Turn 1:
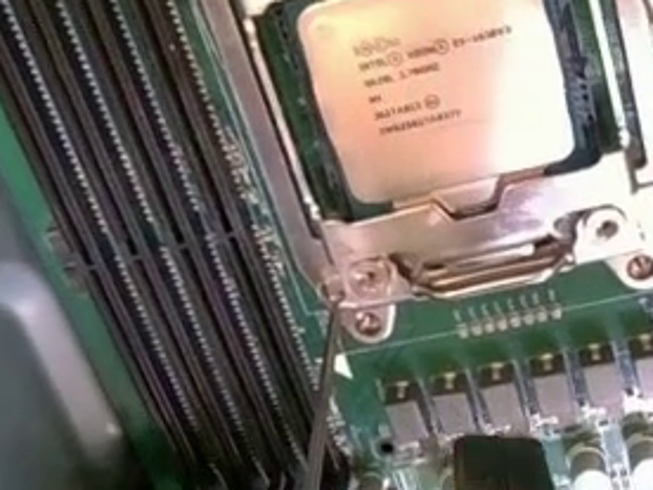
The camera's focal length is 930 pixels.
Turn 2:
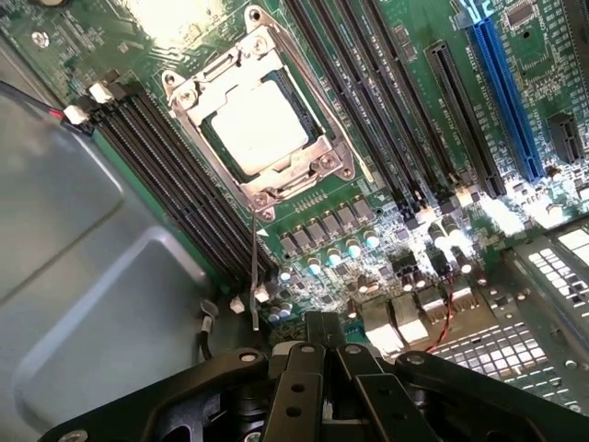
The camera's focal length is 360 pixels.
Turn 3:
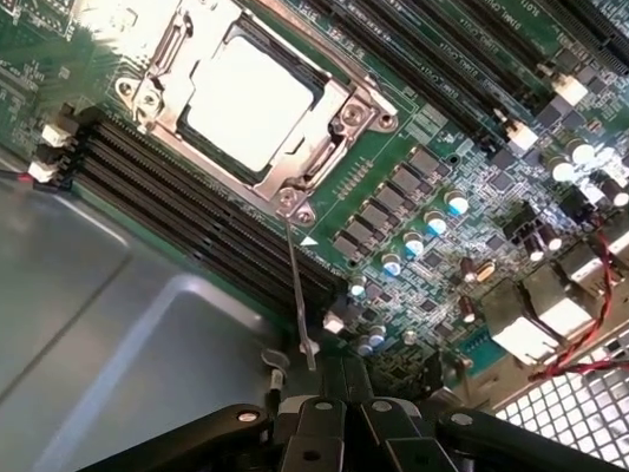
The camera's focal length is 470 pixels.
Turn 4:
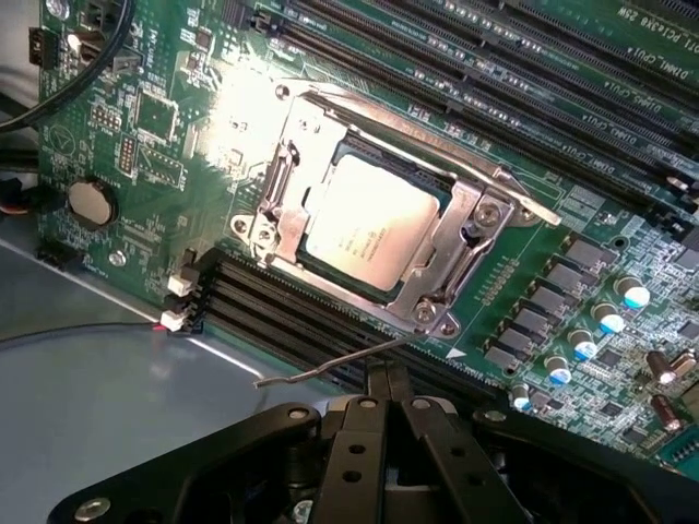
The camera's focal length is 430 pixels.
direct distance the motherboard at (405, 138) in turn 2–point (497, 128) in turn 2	49 mm.
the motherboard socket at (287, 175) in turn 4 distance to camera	155 mm.
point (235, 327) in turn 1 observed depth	196 mm.
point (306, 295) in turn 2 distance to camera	255 mm.
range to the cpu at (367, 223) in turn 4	155 mm.
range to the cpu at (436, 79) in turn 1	160 mm.
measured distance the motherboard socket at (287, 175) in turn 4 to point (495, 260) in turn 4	82 mm.
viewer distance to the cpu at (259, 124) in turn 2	193 mm.
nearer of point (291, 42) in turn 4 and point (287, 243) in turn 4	Point (291, 42) in turn 4.
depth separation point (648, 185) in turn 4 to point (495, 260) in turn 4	25 mm.
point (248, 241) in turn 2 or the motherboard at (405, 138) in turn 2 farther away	Point (248, 241) in turn 2.
